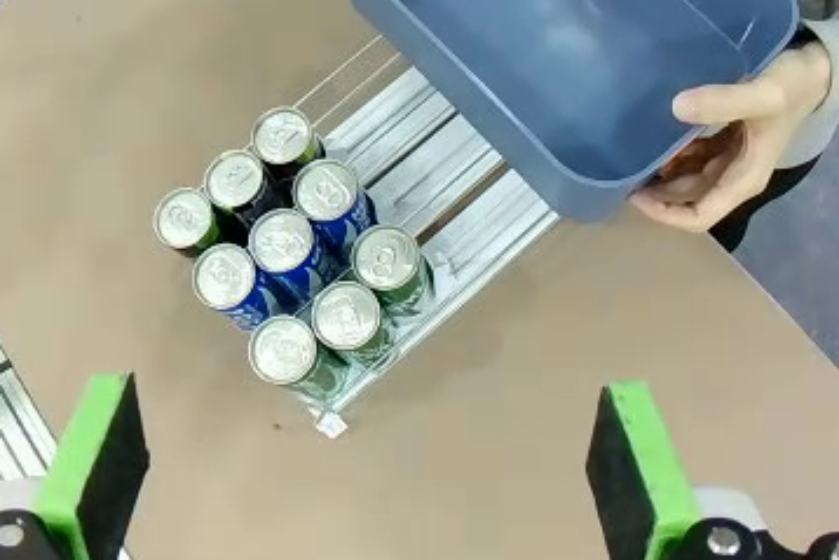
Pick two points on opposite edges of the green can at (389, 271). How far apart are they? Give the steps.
Physical span ~ 4.7 cm
Endpoints: (371, 289), (417, 246)
Span in pixels = sqrt((417 - 371)**2 + (289 - 246)**2) = 63 px
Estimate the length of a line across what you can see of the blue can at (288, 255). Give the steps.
Physical span ~ 4.7 cm
Endpoints: (267, 273), (315, 235)
Span in pixels = sqrt((315 - 267)**2 + (273 - 235)**2) = 61 px
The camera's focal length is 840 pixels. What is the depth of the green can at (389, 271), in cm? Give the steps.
Depth = focal length * physical span / span in pixels = 840 * 4.7 / 63 = 62.7 cm
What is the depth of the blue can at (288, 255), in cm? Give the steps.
Depth = focal length * physical span / span in pixels = 840 * 4.7 / 61 = 64.7 cm
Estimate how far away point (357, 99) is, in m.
0.840
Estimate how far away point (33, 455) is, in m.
0.894
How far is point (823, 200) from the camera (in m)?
1.590
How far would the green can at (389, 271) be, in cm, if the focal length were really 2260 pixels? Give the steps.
Depth = focal length * physical span / span in pixels = 2260 * 4.7 / 63 = 168.6 cm
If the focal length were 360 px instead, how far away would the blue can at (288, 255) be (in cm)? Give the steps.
Depth = focal length * physical span / span in pixels = 360 * 4.7 / 61 = 27.7 cm
